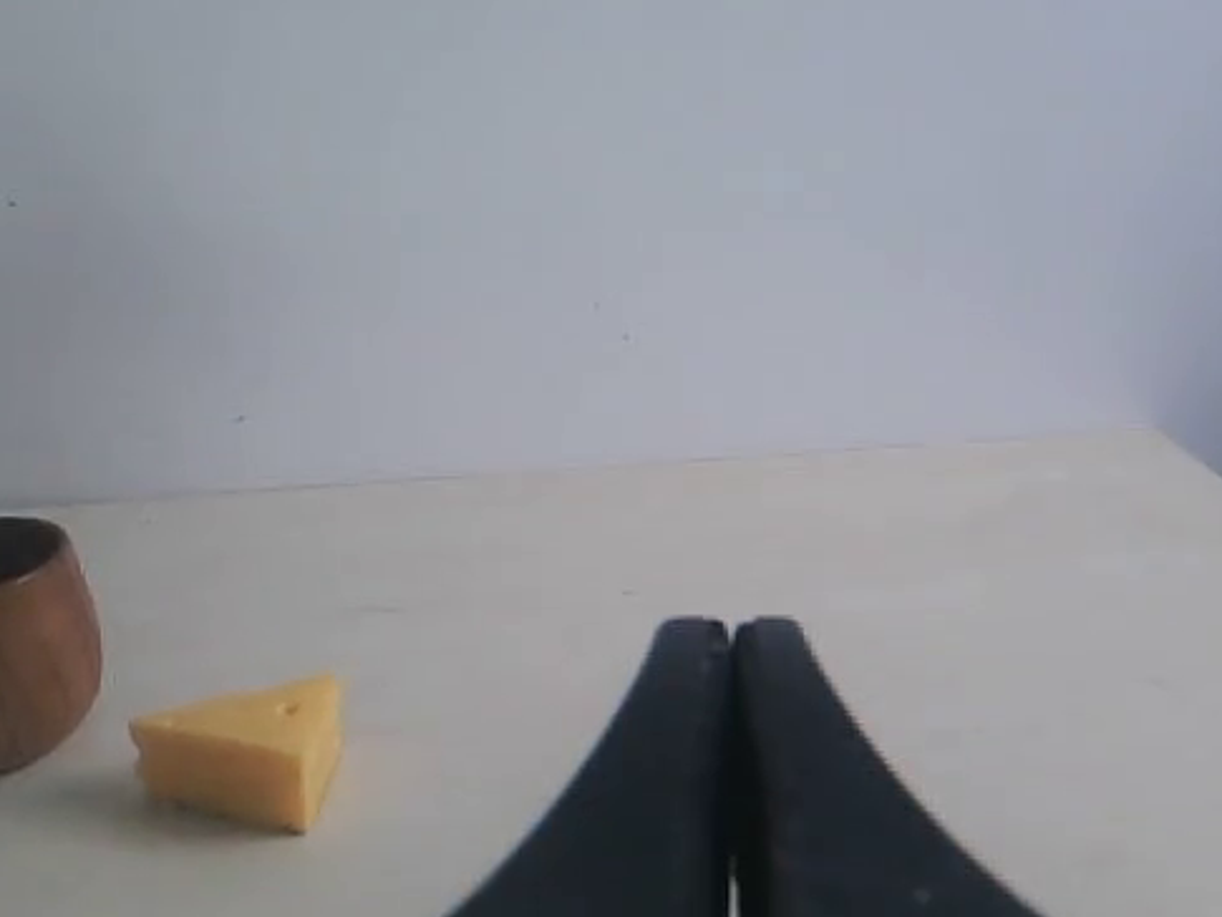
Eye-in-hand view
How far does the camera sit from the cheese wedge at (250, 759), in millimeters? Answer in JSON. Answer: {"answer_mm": 425}
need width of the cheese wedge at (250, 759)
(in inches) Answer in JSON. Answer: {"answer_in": 1.8}
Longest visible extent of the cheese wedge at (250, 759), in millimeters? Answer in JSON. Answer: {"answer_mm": 68}
